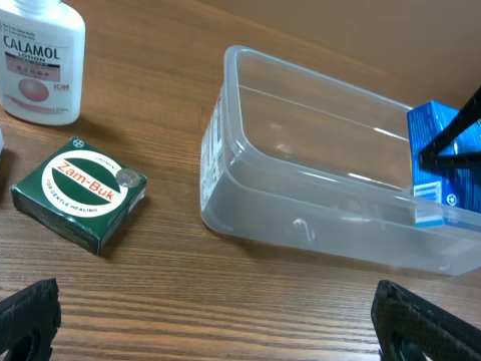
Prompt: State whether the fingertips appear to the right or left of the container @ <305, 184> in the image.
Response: left

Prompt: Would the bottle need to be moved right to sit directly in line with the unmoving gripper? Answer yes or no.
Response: Yes.

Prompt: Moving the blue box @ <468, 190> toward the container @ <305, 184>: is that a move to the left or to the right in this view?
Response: left

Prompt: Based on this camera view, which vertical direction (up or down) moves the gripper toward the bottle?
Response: up

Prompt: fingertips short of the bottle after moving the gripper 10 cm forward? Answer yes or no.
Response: Yes.

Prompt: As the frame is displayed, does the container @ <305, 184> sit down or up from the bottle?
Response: down

